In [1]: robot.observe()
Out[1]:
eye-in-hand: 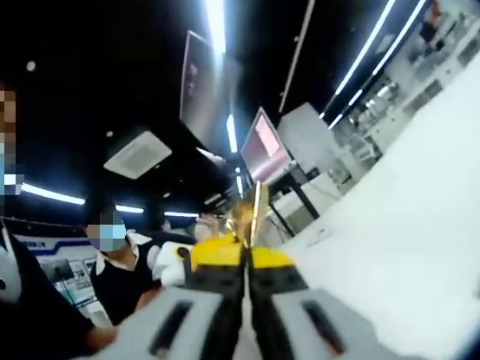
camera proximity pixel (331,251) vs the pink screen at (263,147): pixel (331,251)
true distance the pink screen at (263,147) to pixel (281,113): 4.38 m
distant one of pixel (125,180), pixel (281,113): pixel (281,113)
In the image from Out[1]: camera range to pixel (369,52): 3.06 m
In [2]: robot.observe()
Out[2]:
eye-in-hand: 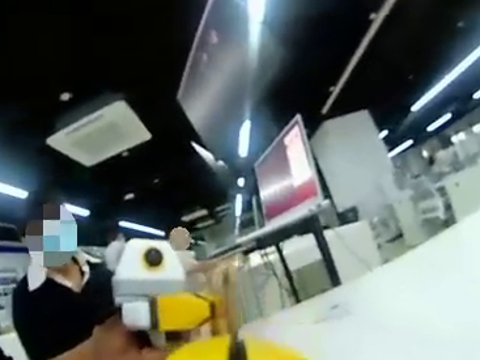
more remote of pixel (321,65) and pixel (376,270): pixel (321,65)
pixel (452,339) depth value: 0.16 m
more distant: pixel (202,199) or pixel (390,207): pixel (202,199)
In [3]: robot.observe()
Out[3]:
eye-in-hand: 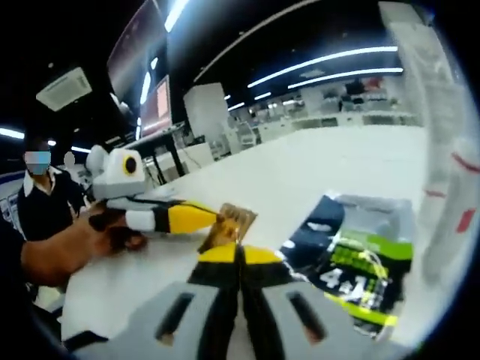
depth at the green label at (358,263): 0.08 m
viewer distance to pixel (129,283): 0.11 m
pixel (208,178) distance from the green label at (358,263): 0.38 m
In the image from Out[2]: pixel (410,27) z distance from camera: 2.72 m
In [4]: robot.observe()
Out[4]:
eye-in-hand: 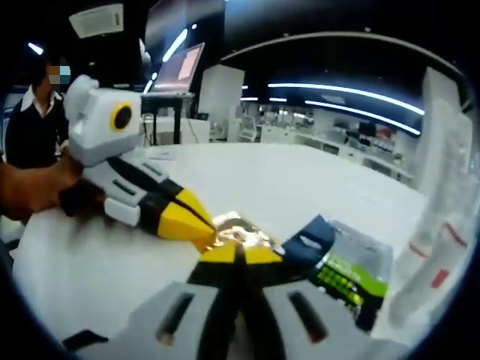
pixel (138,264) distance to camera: 0.09 m
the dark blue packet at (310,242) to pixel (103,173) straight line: 0.21 m
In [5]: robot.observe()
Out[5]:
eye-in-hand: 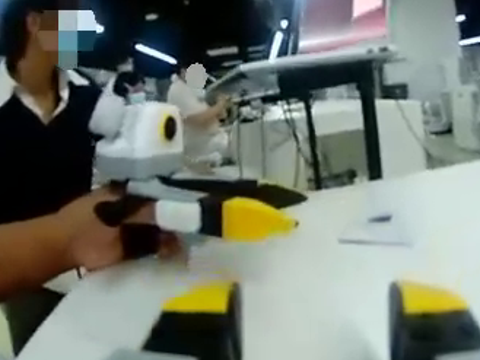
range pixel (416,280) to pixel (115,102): 0.27 m
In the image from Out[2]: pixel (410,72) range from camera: 3.80 m
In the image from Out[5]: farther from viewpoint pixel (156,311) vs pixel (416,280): pixel (156,311)
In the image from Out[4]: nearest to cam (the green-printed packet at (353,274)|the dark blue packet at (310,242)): the green-printed packet
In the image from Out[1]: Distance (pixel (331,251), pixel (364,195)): 0.20 m
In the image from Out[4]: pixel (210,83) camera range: 3.93 m
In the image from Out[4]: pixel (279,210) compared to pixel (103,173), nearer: pixel (103,173)
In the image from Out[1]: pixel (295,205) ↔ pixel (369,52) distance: 4.81 m
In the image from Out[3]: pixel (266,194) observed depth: 0.24 m
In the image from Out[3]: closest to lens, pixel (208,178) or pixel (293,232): pixel (293,232)
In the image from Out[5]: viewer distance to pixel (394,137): 1.71 m
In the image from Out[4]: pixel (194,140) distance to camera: 1.96 m
